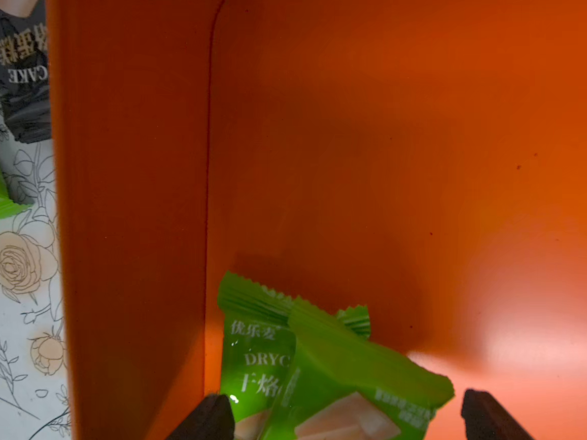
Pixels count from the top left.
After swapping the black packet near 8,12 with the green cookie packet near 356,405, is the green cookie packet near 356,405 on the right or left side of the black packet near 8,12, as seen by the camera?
left
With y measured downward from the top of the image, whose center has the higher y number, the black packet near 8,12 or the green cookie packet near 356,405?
the green cookie packet
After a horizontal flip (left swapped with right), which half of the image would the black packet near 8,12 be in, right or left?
right
